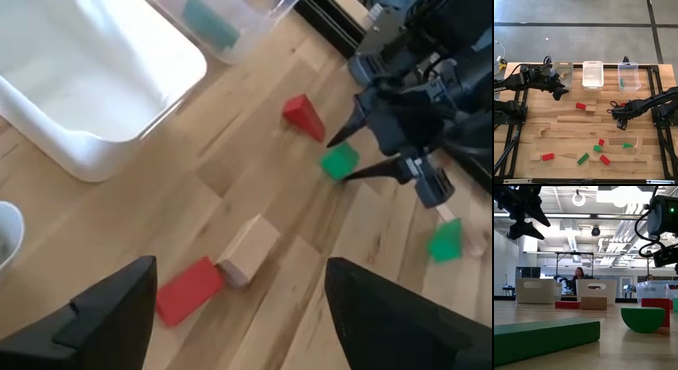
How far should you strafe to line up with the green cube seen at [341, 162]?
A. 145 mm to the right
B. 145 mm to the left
A

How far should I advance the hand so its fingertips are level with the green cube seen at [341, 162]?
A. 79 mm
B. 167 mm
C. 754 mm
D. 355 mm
D

